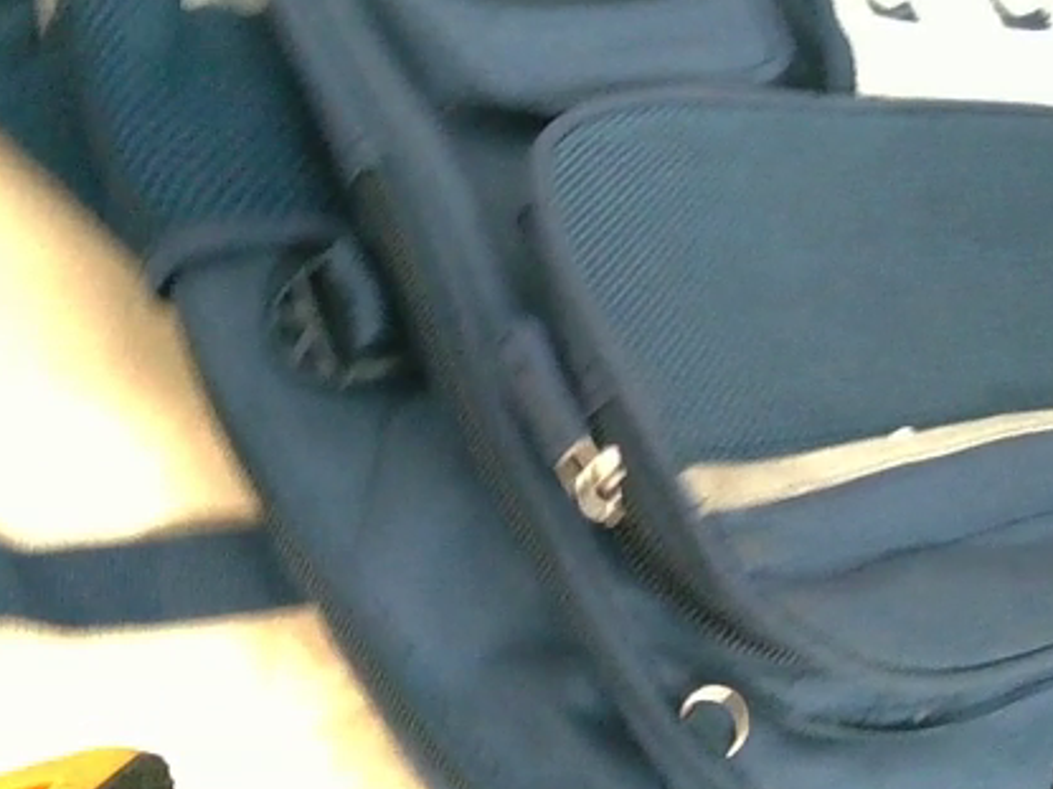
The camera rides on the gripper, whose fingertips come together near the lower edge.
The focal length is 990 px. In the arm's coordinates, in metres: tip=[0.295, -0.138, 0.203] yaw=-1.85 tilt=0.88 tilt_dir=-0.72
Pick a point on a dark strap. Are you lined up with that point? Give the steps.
Dark strap: pixel (24, 574)
Going straight down, the gripper lands at: (272, 756)
Offset right in the picture ≈ -0.063 m
Offset up in the picture ≈ 0.040 m
Picture right, in the arm's axes = (cos(yaw), sin(yaw)) = (cos(-1.85), sin(-1.85)) = (-0.276, -0.961)
Picture up, in the arm's axes = (-sin(yaw), cos(yaw)) = (0.961, -0.276)
Move = offset right × picture right + offset up × picture up = -0.063 × (-0.276, -0.961) + 0.040 × (0.961, -0.276) = (0.056, 0.050) m
Target = tip + move = (0.295, -0.138) + (0.056, 0.050) = (0.351, -0.088) m
Length of the move = √(0.056² + 0.050²) = 0.075 m
Lined up (within 0.02 m)? 0.075 ≥ 0.02, so no
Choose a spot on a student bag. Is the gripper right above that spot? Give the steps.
Student bag: pixel (912, 399)
Going straight down, the gripper lands at: (272, 756)
Offset right in the picture ≈ 0.127 m
Offset up in the picture ≈ 0.084 m
Picture right, in the arm's axes = (cos(yaw), sin(yaw)) = (cos(-1.85), sin(-1.85)) = (-0.276, -0.961)
Picture up, in the arm's axes = (-sin(yaw), cos(yaw)) = (0.961, -0.276)
Move = offset right × picture right + offset up × picture up = 0.127 × (-0.276, -0.961) + 0.084 × (0.961, -0.276) = (0.046, -0.145) m
Target = tip + move = (0.295, -0.138) + (0.046, -0.145) = (0.341, -0.283) m
Length of the move = √(0.046² + (-0.145)²) = 0.152 m
Lined up (within 0.02 m)? 0.152 ≥ 0.02, so no
